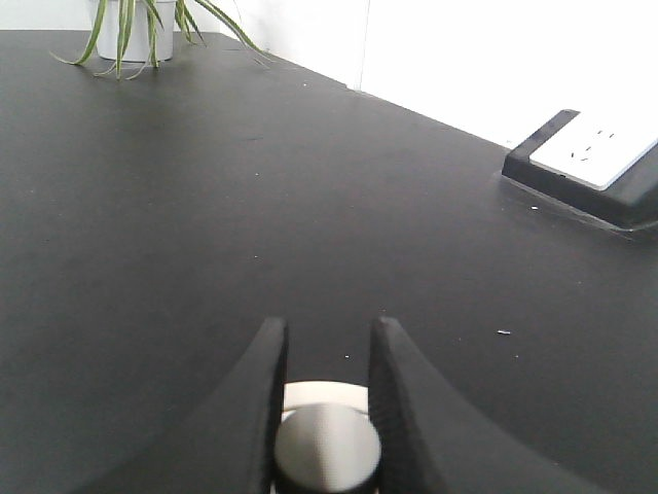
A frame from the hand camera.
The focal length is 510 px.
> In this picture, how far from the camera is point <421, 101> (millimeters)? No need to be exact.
Close to 799 mm.
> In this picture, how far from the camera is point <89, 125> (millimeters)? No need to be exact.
Close to 621 mm.
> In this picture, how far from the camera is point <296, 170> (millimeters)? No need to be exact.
Close to 538 mm.
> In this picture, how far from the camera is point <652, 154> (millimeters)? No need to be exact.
Close to 476 mm.
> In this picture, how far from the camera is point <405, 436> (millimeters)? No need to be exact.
Close to 80 mm.
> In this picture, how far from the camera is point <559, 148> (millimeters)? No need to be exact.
Close to 522 mm.
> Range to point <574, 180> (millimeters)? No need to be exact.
I'd say 489 mm.
